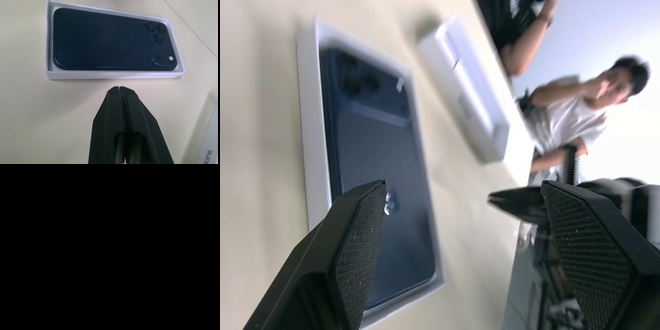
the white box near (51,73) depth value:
131mm
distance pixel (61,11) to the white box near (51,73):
82mm
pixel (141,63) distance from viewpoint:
175mm
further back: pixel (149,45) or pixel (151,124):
pixel (149,45)
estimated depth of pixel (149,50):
188mm
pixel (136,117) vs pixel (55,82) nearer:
pixel (136,117)
